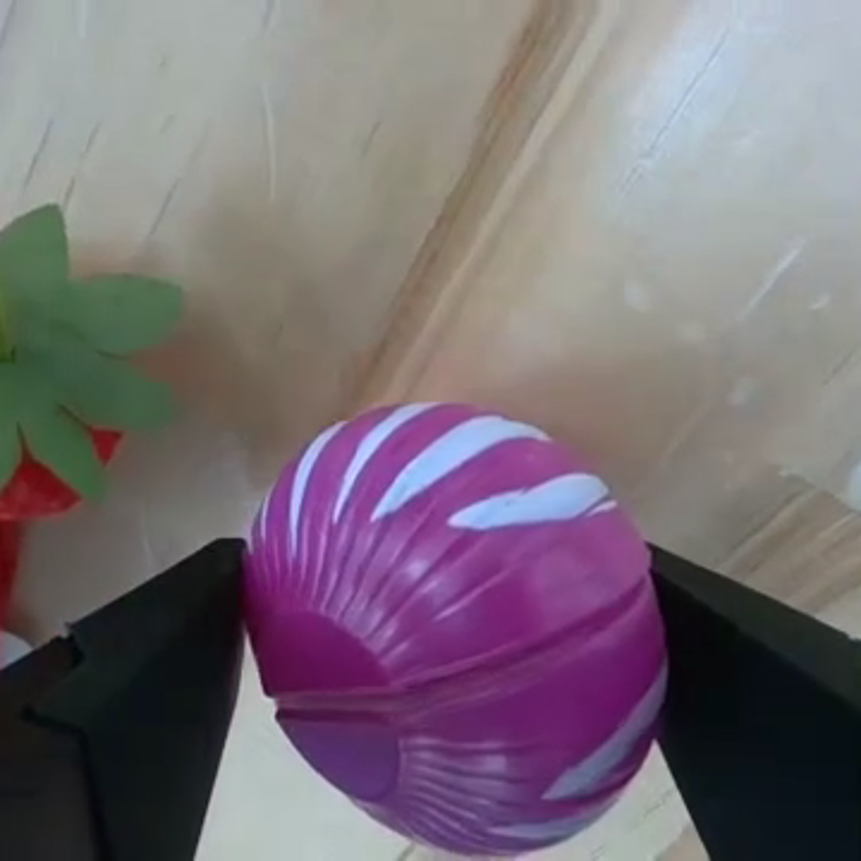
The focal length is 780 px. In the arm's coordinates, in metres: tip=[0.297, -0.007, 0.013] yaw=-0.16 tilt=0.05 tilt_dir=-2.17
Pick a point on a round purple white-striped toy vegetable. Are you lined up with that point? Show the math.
Round purple white-striped toy vegetable: pixel (455, 613)
Spot straight below the gripper: (434, 573)
Error right in the image ~ 0.000 m
Error up in the image ~ 0.013 m, ignoring height (the point only appears below the landing spot because of the viewpoint)
Image right, in the arm's axes = (cos(yaw), sin(yaw)) = (cos(-0.16), sin(-0.16)) = (0.987, -0.159)
Image up, in the arm's axes = (-sin(yaw), cos(yaw)) = (0.159, 0.987)
Move = error right * image right + error up * image up = 0.000 * (0.987, -0.159) + 0.013 * (0.159, 0.987) = (0.002, 0.013) m
Target = tip + move = (0.297, -0.007) + (0.002, 0.013) = (0.299, 0.006) m
Length of the move = sqrt(0.002**2 + 0.013**2) = 0.013 m
Lined up (within 0.02 m)? 0.013 < 0.02, so yes
